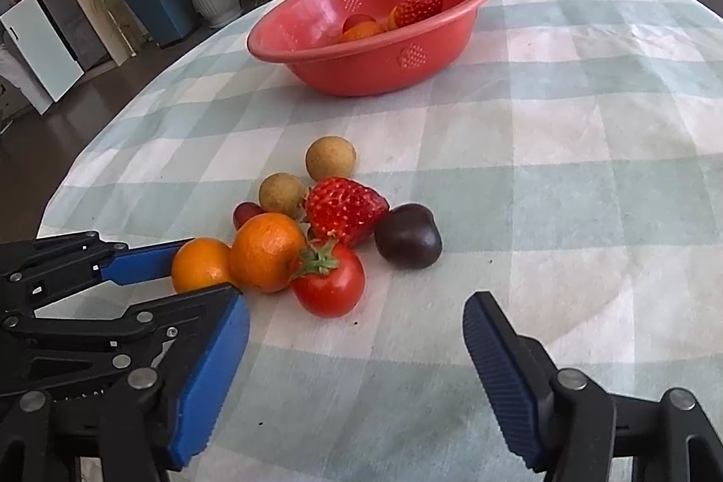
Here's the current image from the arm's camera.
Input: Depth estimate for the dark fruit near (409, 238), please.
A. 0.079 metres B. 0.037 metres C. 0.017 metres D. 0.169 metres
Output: D.
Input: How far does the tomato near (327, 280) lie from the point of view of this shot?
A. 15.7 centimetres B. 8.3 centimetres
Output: A.
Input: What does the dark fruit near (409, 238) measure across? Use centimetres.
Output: 2.7 centimetres
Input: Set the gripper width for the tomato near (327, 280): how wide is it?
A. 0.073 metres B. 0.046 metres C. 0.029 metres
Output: C.
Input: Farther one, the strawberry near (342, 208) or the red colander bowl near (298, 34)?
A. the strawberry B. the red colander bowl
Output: B.
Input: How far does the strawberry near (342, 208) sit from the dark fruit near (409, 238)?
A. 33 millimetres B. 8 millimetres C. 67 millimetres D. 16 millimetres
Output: A.
